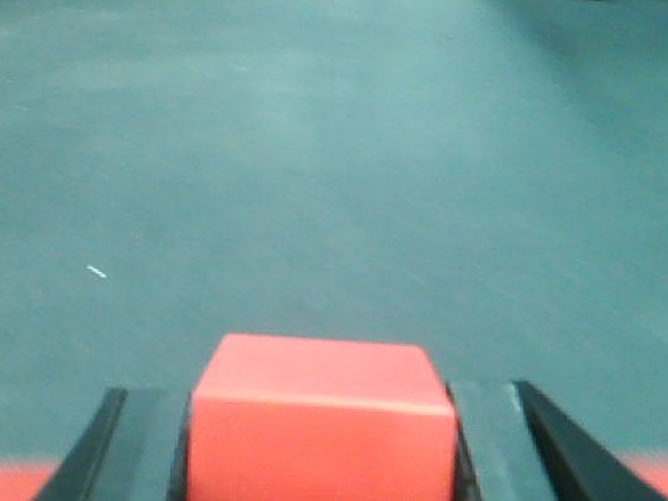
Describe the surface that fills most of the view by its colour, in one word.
Teal

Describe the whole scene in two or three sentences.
A red block with a flat top and sloping sides sits at the bottom centre, between two dark gripper fingers. Behind it is a plain, slightly blurry blue-green surface with a small pale fleck on the left. Bits of red also show at the bottom left and bottom right corners.

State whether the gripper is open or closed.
Partly open, around an object

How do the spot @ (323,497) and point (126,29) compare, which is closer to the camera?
the spot @ (323,497)

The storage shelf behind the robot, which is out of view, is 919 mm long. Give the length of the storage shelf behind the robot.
The storage shelf is 919 mm long.

